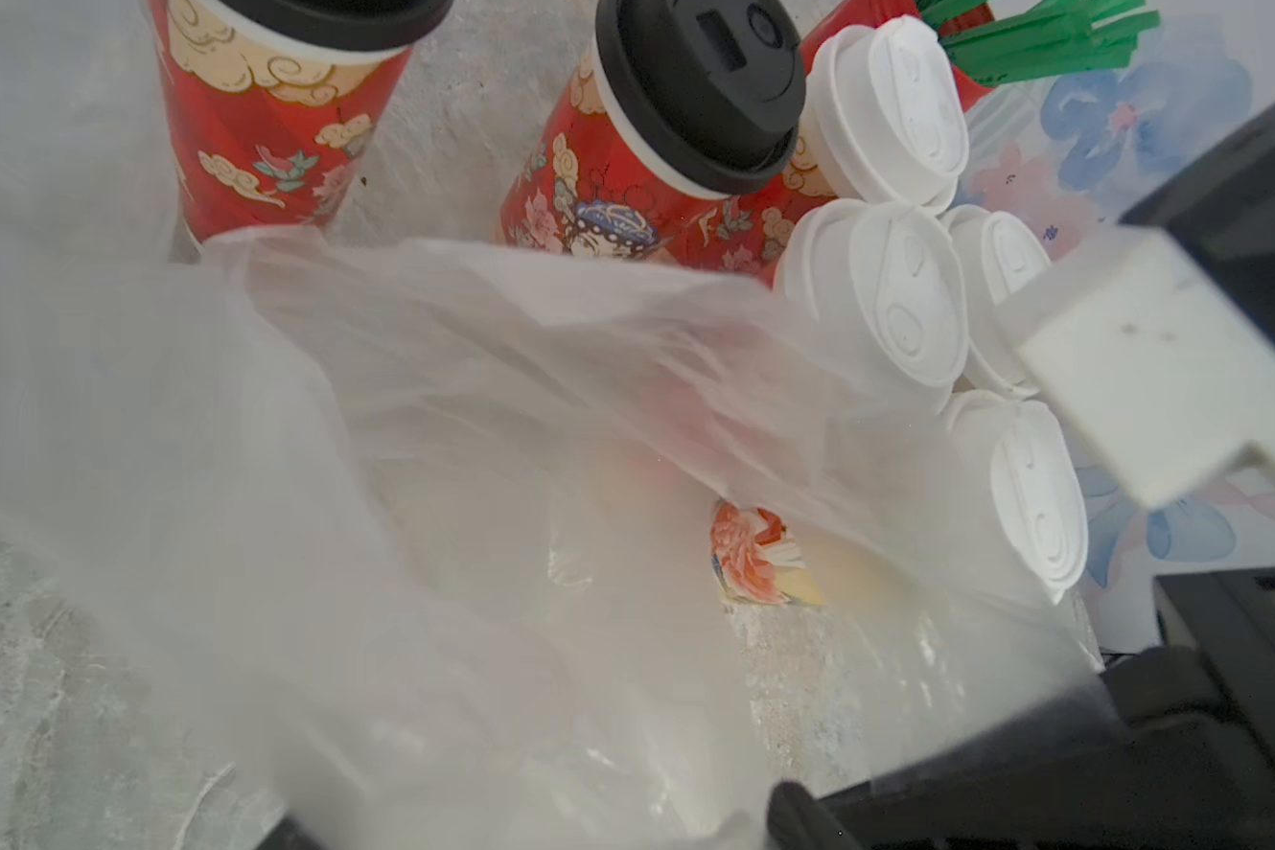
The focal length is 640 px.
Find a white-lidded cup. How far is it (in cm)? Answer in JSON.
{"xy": [871, 273], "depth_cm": 22.7}
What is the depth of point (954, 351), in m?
0.237
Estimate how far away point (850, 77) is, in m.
0.269
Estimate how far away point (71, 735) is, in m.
0.233
